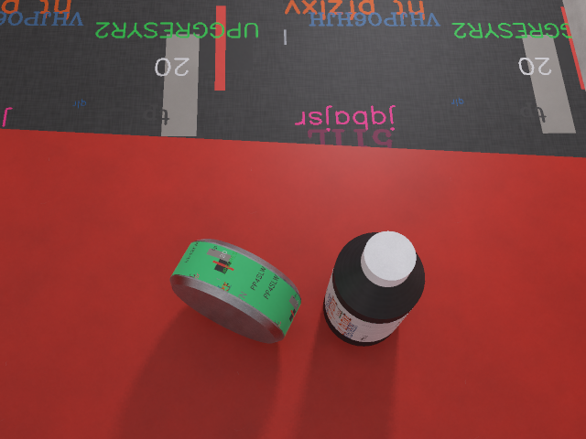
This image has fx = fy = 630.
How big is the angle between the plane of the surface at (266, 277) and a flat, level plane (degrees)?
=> 27°.
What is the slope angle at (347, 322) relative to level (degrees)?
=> 90°.
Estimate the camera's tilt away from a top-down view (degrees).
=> 23°.
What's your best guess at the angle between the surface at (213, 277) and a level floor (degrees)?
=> 13°.
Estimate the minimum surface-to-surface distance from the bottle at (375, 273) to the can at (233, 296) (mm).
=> 19 mm.
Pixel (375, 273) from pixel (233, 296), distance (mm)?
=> 87 mm.
